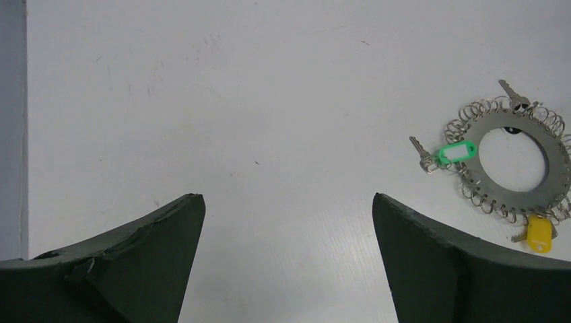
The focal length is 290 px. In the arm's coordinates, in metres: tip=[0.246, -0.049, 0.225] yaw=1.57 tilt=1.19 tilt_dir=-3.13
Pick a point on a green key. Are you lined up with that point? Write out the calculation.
Green key: at (458, 151)
Spot straight below the gripper: (292, 233)
Offset right in the image ~ 0.205 m
Offset up in the image ~ 0.097 m
Image right, in the arm's axes = (cos(yaw), sin(yaw)) = (cos(1.57), sin(1.57)) = (0.001, 1.000)
Image up, in the arm's axes = (-sin(yaw), cos(yaw)) = (-1.000, 0.001)
Move = offset right * image right + offset up * image up = 0.205 * (0.001, 1.000) + 0.097 * (-1.000, 0.001) = (-0.097, 0.205) m
Target = tip + move = (0.246, -0.049) + (-0.097, 0.205) = (0.149, 0.156) m
Distance to move = sqrt((-0.097)**2 + 0.205**2) = 0.227 m
Lined up (within 0.02 m)? 0.227 >= 0.02, so no
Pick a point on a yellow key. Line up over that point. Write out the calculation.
Yellow key: at (540, 232)
Spot straight below the gripper: (292, 233)
Offset right in the image ~ 0.279 m
Offset up in the image ~ 0.000 m
Image right, in the arm's axes = (cos(yaw), sin(yaw)) = (cos(1.57), sin(1.57)) = (0.001, 1.000)
Image up, in the arm's axes = (-sin(yaw), cos(yaw)) = (-1.000, 0.001)
Move = offset right * image right + offset up * image up = 0.279 * (0.001, 1.000) + 0.000 * (-1.000, 0.001) = (0.000, 0.279) m
Target = tip + move = (0.246, -0.049) + (0.000, 0.279) = (0.246, 0.230) m
Distance to move = sqrt(0.000**2 + 0.279**2) = 0.279 m
Lined up before the move (within 0.02 m)? 0.279 >= 0.02, so no
